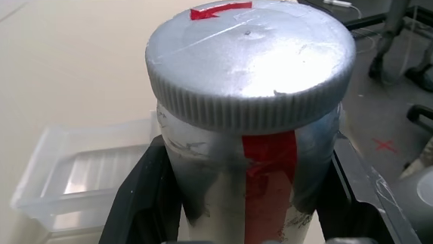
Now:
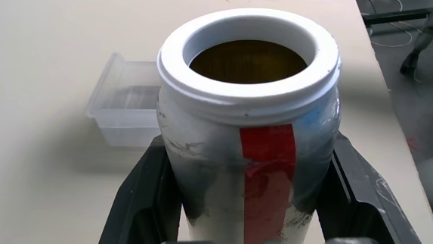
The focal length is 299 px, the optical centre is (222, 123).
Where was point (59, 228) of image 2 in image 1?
out of view
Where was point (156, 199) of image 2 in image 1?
on the gripper
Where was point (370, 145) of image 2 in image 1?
hidden
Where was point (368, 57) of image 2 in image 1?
hidden
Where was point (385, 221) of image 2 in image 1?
on the gripper
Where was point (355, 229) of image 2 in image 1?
on the gripper
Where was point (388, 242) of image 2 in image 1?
on the gripper
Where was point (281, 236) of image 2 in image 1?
on the gripper
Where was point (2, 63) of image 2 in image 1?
out of view
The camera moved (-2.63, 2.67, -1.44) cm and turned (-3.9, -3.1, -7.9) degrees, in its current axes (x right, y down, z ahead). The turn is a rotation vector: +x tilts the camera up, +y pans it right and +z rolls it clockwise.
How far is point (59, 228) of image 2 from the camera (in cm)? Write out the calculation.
Same point in image 1: out of view, so can't triangulate
Estimated depth ≈ 20.6 cm
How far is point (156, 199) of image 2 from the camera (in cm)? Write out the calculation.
Same point in image 1: it moves with the camera, so can't triangulate
Estimated depth ≈ 8.1 cm
